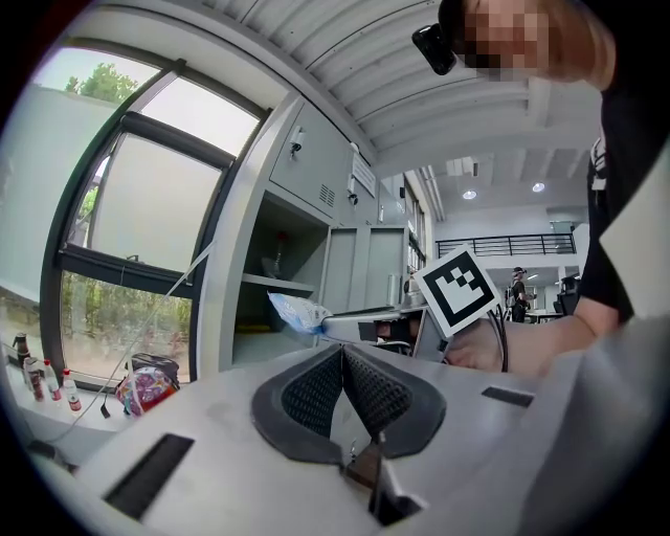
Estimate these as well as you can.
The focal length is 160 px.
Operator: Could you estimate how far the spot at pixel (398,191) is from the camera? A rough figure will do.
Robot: The spot at pixel (398,191) is at a depth of 100 inches.
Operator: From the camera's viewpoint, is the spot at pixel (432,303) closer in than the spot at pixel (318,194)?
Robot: yep
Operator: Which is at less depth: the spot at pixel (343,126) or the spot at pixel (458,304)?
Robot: Checking the spot at pixel (343,126) against the spot at pixel (458,304), the one with less depth is the spot at pixel (458,304).
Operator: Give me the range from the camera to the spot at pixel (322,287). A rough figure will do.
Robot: The spot at pixel (322,287) lies at roughly 19 inches from the camera.
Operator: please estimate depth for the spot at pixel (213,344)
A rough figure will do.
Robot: The camera sees the spot at pixel (213,344) at a depth of 12 inches.
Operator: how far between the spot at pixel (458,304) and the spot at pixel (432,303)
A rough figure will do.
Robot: Going straight from the spot at pixel (458,304) to the spot at pixel (432,303) covers 1 inch.
